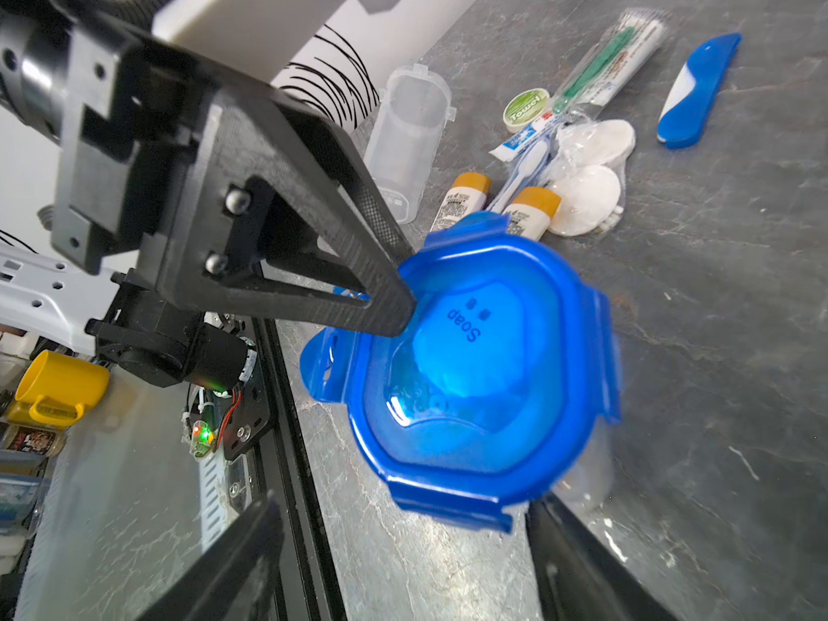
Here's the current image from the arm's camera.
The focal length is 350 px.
What move in the plane perpendicular to the gripper's axis makes the tool tip face the blue lid head-on?
Answer: Lining the jaws up with the blue lid requires a translation of 1.8 cm to the right and 2.5 cm up.
Which way should I jog the tool to line it up with the toothpaste tube, left or right?
Answer: Relative to the gripper, the toothpaste tube is on the right.
What forward advance puts the fingertips level with the blue toothbrush?
Answer: The approach depth from the fingertips to the blue toothbrush is about 23.8 cm.
What's the sideways correction so the jaws line up with the round tin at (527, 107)?
Answer: To be in line with the round tin, the fingertips should slide 12.0 cm to the right.
Tell me whether the jaws would still fall short of the toothpaste tube once pushed 60 cm along their axis. Write 1 for yes and 0 for no.
Answer: 0
How far must I translate sideways so my jaws align with the green sachet?
Answer: The side-to-side move that centers the gripper on the green sachet is 17.2 cm to the right.
